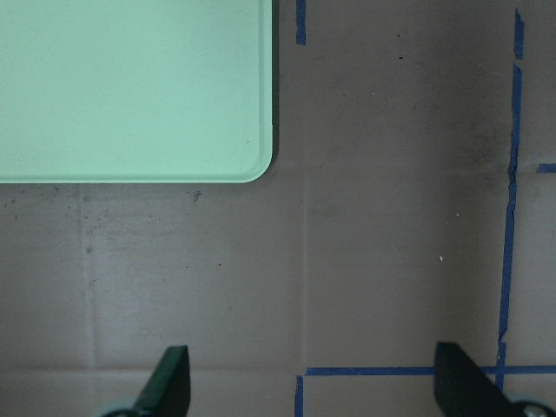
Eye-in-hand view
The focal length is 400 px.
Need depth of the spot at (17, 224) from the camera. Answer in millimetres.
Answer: About 447 millimetres.
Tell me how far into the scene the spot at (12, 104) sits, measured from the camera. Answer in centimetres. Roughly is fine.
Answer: About 43 centimetres.
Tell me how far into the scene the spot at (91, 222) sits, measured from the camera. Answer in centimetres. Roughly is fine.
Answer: About 45 centimetres.
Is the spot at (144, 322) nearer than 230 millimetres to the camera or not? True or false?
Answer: False.
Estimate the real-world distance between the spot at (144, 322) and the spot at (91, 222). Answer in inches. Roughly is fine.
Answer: About 5 inches.
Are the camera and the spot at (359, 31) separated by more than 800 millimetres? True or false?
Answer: False.
